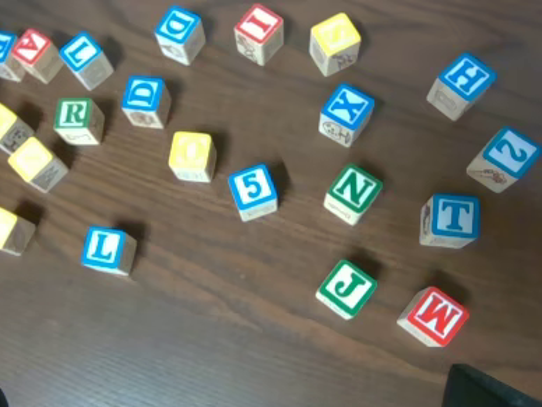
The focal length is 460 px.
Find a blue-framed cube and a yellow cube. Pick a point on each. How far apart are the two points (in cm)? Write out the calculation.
Blue-framed cube: at (347, 112), depth ≈ 34.1 cm
Yellow cube: at (192, 158), depth ≈ 35.4 cm
Difference in the image plane ≈ 12.2 cm
Depth difference = 35.4 - 34.1 = 1.3 cm
Total distance = √(difference in the image plane² + depth difference²) = √(12.2² + 1.3²) = 12.3 cm
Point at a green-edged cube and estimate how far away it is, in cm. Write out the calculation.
Position in the image: (347, 288)
Edge pixels: (332, 308), (361, 270)
Apparent size = √((361 - 332)² + (308 - 270)²) = 48 px
Physical size ≈ 3.3 cm
Distance = focal length · physical size / apparent size = 460 · 3.3 / 48 = 31.6 cm
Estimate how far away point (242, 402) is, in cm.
33.8
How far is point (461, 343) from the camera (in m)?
0.323
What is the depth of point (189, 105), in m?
0.397
